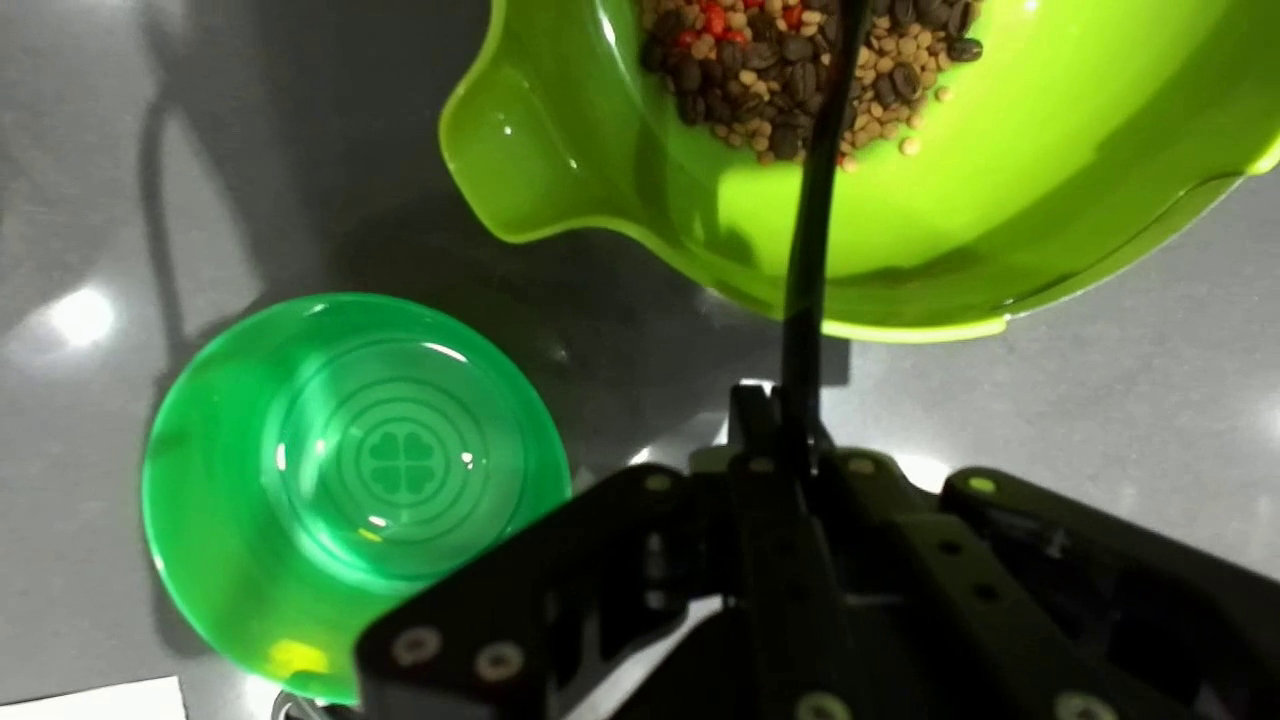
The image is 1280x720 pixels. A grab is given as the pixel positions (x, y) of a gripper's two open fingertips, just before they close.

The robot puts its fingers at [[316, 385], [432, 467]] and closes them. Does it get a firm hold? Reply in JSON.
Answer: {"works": false, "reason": "misses"}

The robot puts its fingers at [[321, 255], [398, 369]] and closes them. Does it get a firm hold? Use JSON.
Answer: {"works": true}

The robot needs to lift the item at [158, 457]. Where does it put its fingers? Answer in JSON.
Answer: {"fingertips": [[184, 284], [326, 429]]}

